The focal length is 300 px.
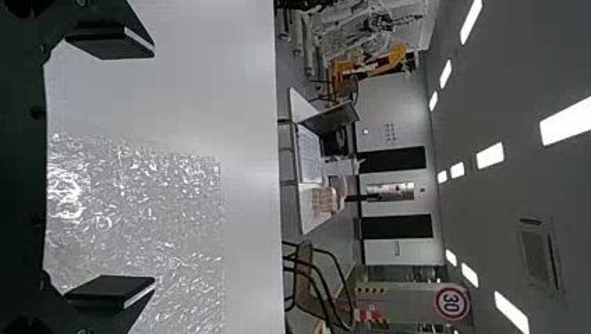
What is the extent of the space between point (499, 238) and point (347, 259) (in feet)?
12.260

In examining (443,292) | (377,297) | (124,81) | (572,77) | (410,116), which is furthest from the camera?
(410,116)

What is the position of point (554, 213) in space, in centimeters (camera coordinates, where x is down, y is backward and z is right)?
(50.6, -315.7, 267.0)

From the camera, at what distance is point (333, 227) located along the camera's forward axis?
6402 millimetres

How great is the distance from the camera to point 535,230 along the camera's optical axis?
137.80 inches

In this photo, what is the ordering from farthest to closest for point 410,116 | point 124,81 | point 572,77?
1. point 410,116
2. point 572,77
3. point 124,81

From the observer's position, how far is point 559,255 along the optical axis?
3.109 m

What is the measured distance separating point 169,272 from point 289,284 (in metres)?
3.103

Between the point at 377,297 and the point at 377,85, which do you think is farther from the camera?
the point at 377,85

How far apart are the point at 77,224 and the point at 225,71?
326 millimetres

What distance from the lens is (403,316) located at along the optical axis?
23.694ft

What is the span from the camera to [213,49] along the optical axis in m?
0.444

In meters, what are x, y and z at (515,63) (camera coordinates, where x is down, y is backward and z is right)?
(-1.288, -3.765, 2.695)

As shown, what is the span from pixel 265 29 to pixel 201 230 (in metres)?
0.497

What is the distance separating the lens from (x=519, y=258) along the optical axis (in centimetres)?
409.7

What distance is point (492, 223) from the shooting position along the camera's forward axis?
5.019 meters

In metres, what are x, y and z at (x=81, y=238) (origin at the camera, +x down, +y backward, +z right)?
(0.051, -0.208, -0.152)

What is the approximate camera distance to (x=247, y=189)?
51.4 centimetres

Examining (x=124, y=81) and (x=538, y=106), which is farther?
(x=538, y=106)

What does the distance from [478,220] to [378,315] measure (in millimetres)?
2773

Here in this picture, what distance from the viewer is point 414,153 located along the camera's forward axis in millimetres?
9852

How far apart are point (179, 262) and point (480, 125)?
5983mm

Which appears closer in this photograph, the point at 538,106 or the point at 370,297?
the point at 538,106
